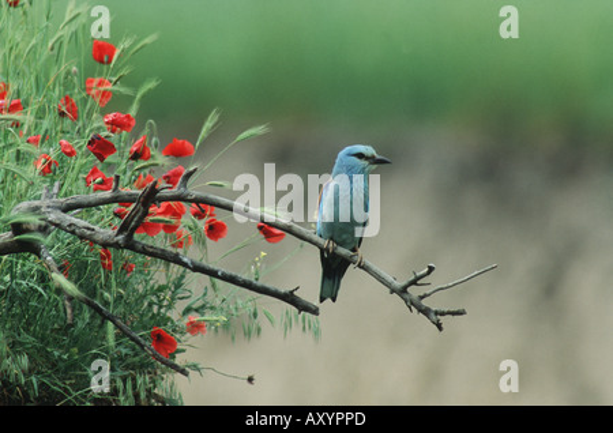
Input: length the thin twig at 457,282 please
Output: 0.4ft
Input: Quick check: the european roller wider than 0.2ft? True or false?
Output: True
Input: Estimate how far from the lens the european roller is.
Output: 7.8ft
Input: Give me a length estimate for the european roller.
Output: 1.1ft
